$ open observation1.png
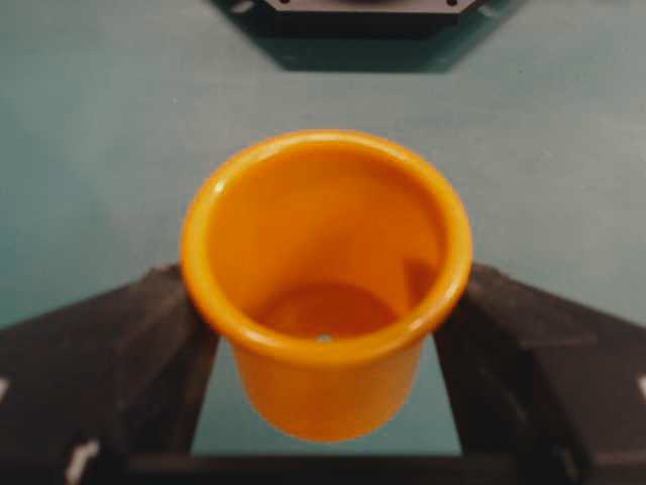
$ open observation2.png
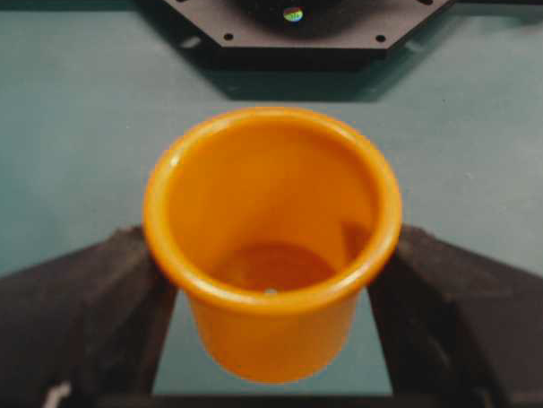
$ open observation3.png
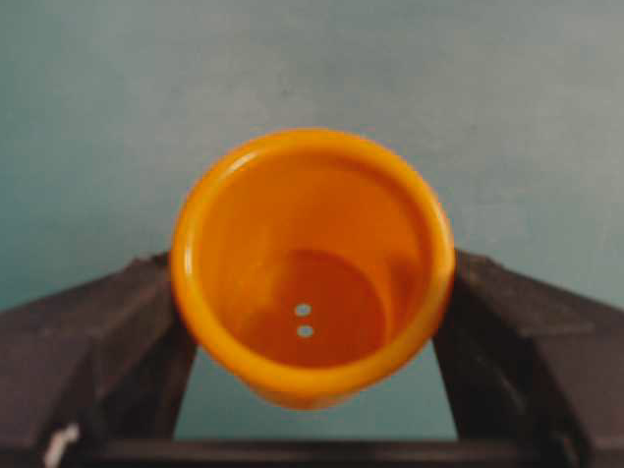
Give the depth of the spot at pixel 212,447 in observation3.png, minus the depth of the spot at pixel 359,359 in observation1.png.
-3.1 cm
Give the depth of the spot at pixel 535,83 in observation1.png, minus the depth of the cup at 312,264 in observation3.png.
12.1 cm
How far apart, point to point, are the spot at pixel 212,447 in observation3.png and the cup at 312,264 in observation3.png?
9.0 cm
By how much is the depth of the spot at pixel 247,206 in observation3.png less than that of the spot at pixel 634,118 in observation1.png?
12.9 cm
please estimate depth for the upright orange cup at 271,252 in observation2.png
16.7 cm
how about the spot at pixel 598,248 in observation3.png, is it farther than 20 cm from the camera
yes
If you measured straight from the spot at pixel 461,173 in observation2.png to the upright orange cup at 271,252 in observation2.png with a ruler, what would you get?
12.6 cm
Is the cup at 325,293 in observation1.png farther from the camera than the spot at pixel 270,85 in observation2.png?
no
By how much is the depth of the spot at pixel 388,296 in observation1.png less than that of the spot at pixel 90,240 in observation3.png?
9.2 cm
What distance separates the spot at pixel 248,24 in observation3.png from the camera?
30.7 cm
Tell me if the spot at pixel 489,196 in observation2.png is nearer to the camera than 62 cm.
yes
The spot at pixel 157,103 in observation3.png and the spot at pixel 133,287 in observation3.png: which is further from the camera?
the spot at pixel 157,103 in observation3.png
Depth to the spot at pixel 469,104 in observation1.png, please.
27.9 cm
